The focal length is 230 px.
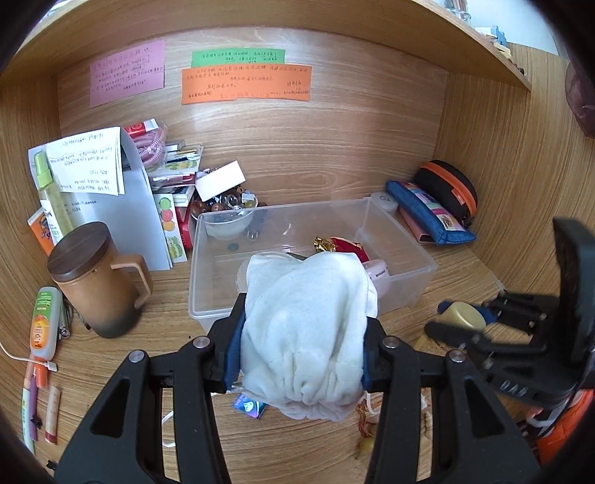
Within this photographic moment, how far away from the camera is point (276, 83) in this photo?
0.962 ft

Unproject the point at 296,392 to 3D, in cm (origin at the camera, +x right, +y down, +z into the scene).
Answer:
(0.0, 5.8, 7.5)

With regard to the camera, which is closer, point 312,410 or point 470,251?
point 312,410

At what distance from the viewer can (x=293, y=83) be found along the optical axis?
0.299 m

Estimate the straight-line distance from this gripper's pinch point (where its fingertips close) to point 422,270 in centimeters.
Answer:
16.2

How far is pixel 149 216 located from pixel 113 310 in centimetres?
12.5

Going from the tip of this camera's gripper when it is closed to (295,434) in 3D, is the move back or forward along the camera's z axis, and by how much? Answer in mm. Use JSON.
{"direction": "forward", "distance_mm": 26}

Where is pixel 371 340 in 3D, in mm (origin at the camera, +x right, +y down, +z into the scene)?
(30, 39, 82)

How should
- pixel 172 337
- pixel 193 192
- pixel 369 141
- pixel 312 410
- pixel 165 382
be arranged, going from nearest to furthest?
pixel 165 382, pixel 312 410, pixel 172 337, pixel 193 192, pixel 369 141

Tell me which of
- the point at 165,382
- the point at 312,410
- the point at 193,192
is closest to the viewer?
the point at 165,382

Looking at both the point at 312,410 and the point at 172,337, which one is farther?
the point at 172,337

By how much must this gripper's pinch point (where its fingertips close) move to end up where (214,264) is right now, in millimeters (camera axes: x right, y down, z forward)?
(-117, -3, 178)

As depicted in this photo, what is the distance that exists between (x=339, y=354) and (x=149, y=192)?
10.19 inches

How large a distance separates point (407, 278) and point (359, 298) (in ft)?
0.486

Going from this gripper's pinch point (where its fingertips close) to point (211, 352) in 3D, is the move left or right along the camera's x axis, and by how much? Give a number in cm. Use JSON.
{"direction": "left", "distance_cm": 3.1}

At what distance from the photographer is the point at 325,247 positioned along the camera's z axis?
1.066 ft

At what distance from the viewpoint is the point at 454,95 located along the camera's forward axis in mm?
326

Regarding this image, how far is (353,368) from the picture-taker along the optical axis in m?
0.075

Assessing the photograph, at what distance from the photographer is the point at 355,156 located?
409 millimetres

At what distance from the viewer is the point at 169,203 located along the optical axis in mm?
256

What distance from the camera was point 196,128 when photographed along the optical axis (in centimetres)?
30.2

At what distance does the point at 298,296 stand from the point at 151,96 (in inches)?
14.42

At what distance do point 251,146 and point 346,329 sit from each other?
33.8 cm

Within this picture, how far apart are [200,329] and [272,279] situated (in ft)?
0.585

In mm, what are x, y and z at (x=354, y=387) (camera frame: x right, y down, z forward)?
(22, 55, 73)

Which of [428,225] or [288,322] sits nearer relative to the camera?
[288,322]

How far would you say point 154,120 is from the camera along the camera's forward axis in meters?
0.244
